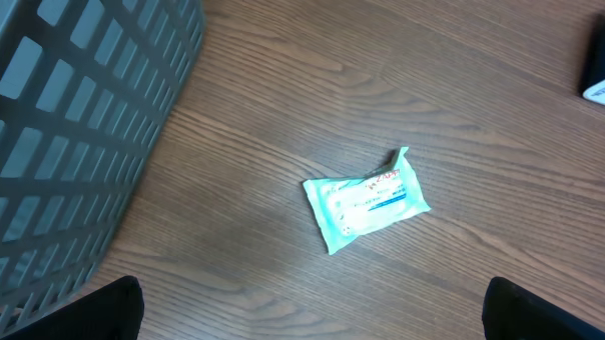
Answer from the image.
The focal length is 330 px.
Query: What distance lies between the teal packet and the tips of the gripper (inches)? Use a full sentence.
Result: Measured from the fingertips, the teal packet is 10.3 inches away.
